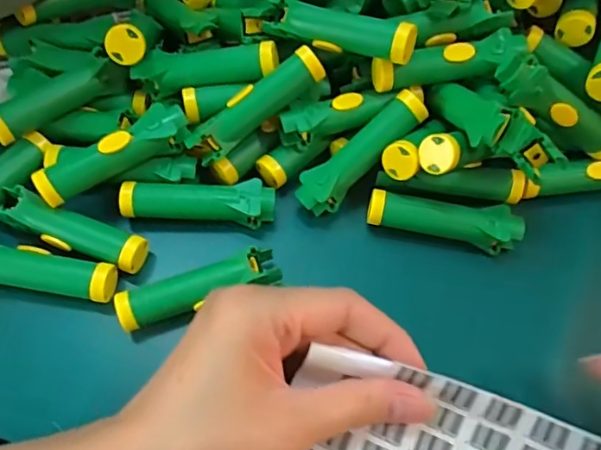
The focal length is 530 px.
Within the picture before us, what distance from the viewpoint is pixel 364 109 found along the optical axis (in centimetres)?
29.0

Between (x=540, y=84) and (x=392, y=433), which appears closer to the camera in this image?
(x=392, y=433)

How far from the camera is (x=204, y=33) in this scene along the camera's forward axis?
32.1 cm

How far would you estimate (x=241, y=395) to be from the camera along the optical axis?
0.20m

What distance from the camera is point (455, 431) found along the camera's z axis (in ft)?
0.73

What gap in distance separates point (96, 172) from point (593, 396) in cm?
27.6

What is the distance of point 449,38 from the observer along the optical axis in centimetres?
28.9

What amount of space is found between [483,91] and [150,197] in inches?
7.41

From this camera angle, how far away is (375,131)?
0.28 meters

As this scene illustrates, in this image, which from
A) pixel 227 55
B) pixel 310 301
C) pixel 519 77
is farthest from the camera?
pixel 227 55

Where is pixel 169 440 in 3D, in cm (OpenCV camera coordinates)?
(-4.7, 7.7, 18.7)

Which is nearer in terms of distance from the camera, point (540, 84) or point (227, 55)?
point (540, 84)

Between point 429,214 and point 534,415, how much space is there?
11.0 centimetres

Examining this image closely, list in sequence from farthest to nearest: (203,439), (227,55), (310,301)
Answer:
1. (227,55)
2. (310,301)
3. (203,439)

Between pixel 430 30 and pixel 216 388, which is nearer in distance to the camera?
pixel 216 388

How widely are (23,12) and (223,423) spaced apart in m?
0.27

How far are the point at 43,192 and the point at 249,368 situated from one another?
0.14 metres

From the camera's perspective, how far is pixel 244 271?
0.862 ft

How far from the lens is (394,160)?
0.27 meters

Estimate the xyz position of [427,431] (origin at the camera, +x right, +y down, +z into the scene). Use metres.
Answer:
(0.054, 0.088, 0.224)

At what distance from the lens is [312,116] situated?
285 mm

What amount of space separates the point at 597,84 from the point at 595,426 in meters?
0.17

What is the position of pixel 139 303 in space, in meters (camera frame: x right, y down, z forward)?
(-0.078, 0.038, 0.256)
